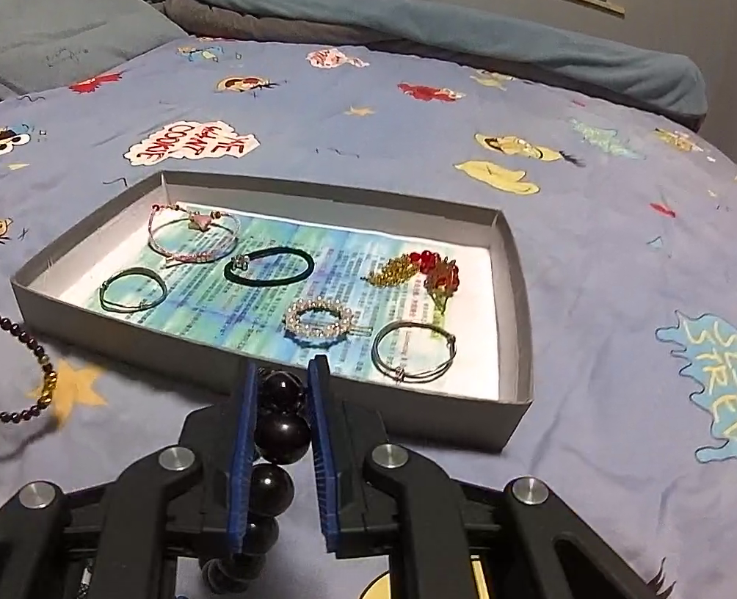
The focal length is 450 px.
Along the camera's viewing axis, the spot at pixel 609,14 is 172.3 centimetres out.
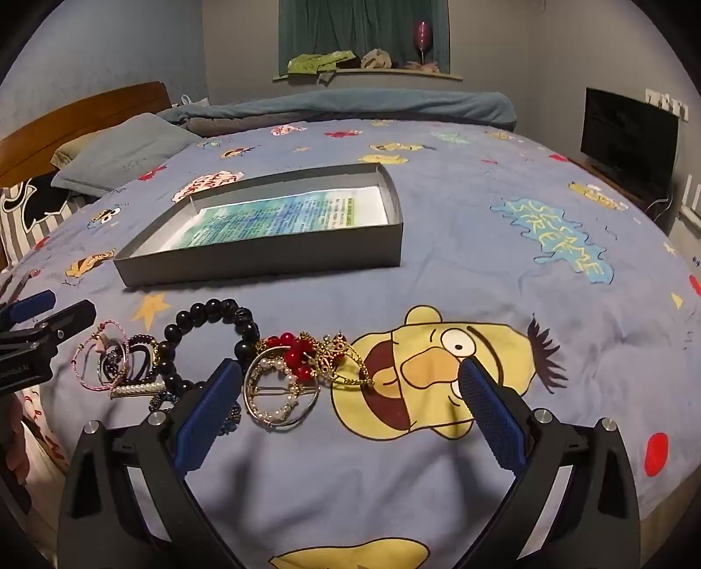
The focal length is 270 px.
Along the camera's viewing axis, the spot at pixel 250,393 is 14.7 centimetres out.
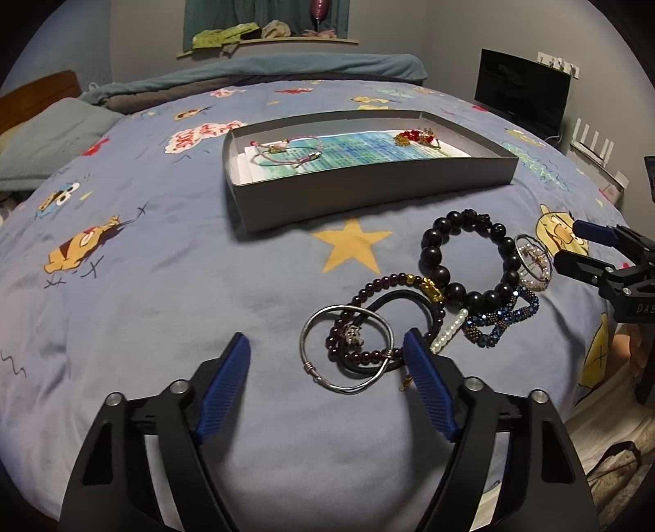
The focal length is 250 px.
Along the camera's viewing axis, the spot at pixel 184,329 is 11.6 centimetres out.
